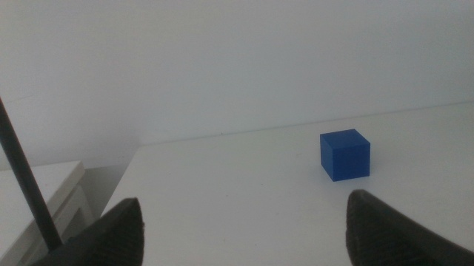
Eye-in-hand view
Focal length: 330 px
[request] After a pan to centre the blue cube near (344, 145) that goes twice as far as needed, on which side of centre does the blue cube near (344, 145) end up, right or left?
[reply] Left.
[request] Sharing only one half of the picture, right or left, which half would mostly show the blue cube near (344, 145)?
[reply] Right.
